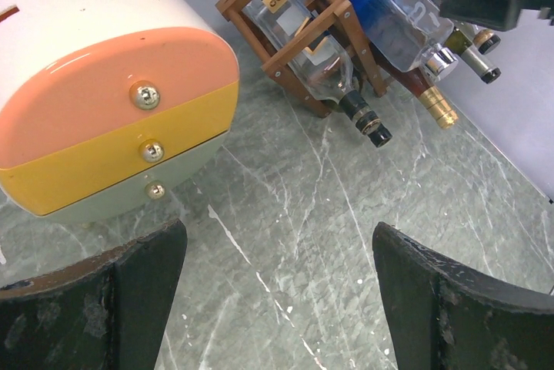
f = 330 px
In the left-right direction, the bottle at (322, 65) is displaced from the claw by 42 mm to the right.
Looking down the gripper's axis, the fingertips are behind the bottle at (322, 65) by 299 mm.
